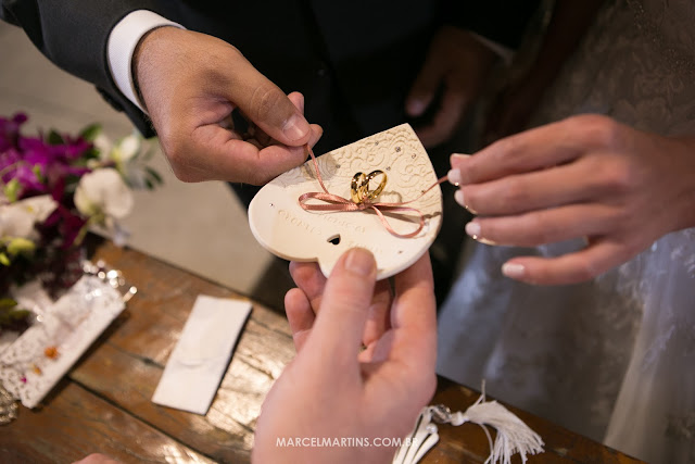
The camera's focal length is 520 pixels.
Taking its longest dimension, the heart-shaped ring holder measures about 0.114 meters.
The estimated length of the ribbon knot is 0.072 meters.
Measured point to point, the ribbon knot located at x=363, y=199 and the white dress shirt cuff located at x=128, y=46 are 0.173 meters apart.
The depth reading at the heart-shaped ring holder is 0.319 meters.
